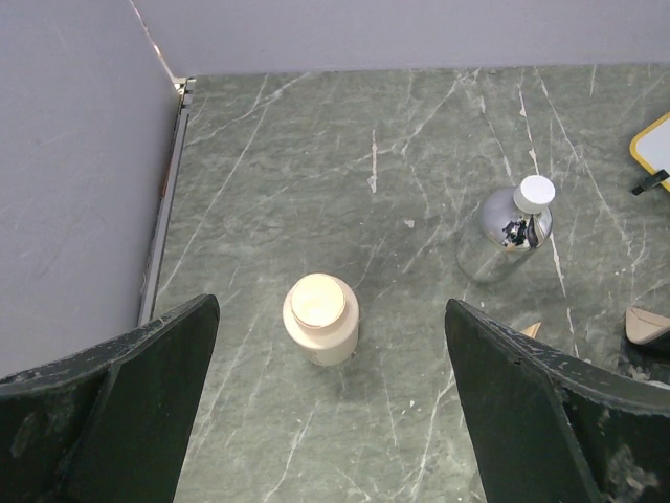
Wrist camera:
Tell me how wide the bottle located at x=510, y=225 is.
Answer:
6.9 cm.
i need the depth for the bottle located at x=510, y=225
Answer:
39.4 cm.
